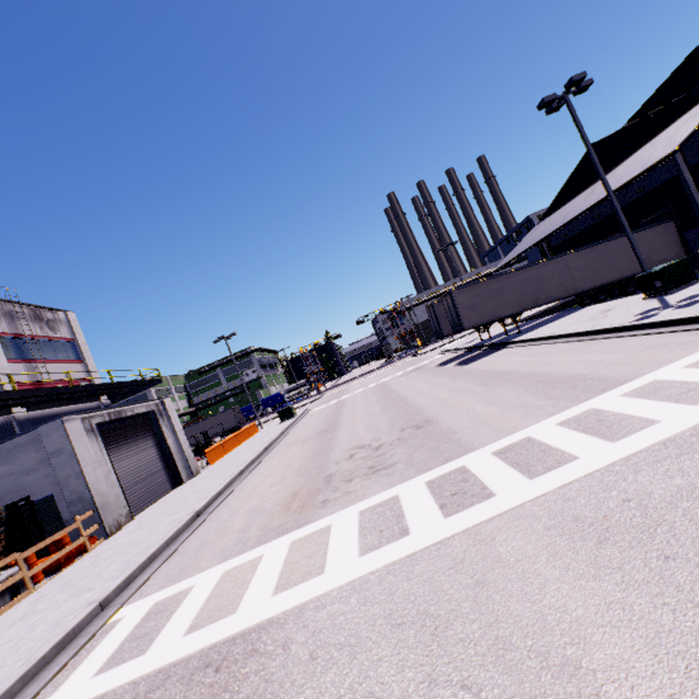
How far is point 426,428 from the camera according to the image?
40.0ft

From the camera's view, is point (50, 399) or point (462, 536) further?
point (50, 399)

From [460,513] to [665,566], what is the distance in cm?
285

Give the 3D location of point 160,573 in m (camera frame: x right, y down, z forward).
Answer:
(-4.32, 5.14, 9.61)

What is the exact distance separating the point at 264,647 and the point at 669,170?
31991mm

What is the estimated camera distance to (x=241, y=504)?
42.5 feet

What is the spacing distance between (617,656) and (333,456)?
37.9ft

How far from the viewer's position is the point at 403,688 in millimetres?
3447

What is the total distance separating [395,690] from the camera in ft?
11.3

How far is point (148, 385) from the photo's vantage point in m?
35.8

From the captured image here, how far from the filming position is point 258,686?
4.28 metres

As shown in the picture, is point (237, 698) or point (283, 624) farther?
point (283, 624)

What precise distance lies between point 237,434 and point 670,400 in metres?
30.8

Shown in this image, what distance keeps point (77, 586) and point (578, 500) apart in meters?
11.8

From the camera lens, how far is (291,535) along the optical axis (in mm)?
8260

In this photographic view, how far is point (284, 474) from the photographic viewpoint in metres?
14.8

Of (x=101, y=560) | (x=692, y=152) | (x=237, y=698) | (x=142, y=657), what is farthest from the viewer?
(x=692, y=152)

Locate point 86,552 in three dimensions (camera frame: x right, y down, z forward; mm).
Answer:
(-9129, 7102, 14711)

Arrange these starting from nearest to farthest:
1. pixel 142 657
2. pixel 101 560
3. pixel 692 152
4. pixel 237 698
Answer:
pixel 237 698 → pixel 142 657 → pixel 101 560 → pixel 692 152

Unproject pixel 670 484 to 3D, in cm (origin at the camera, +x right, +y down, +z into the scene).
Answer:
(365, 153, 446)

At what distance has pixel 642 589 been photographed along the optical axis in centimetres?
331

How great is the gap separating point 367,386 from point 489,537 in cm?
3491

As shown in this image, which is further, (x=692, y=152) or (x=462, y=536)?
(x=692, y=152)
